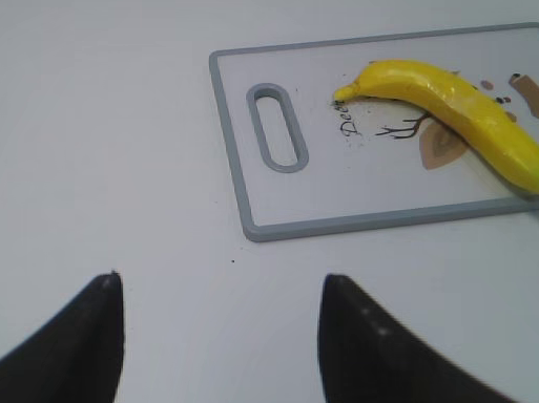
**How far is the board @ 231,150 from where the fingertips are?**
~32.7 cm

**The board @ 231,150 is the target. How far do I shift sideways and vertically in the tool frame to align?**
right 1.2 cm, then down 6.1 cm

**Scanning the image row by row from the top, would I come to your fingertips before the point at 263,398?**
yes

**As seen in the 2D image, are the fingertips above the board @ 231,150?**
no

